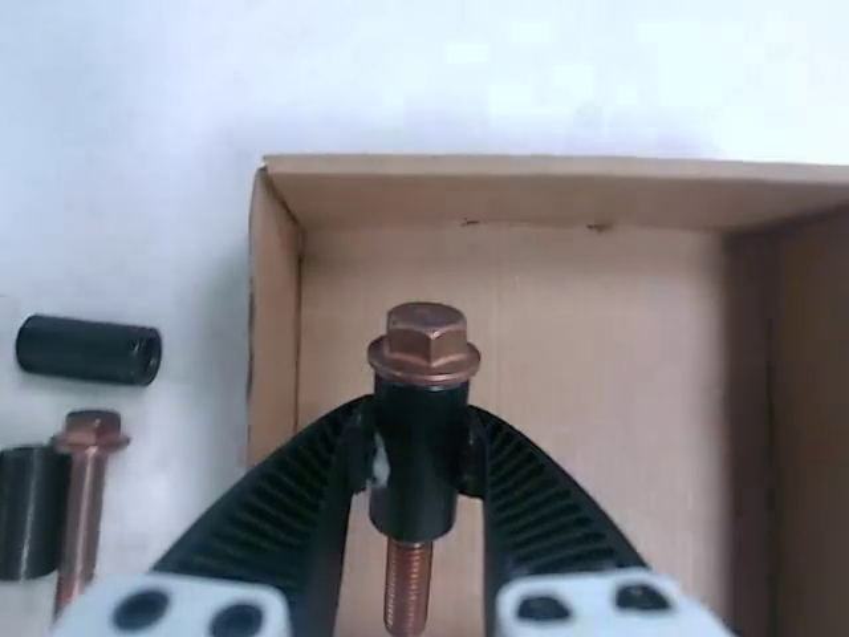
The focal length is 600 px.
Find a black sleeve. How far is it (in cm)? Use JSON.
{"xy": [89, 351], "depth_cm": 16.9}
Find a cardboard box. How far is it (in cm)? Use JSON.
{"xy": [531, 194], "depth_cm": 15.6}
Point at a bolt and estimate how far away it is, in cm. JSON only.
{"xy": [81, 511], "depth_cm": 17.1}
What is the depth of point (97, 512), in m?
0.174
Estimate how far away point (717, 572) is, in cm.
18.8
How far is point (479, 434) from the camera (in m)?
0.120
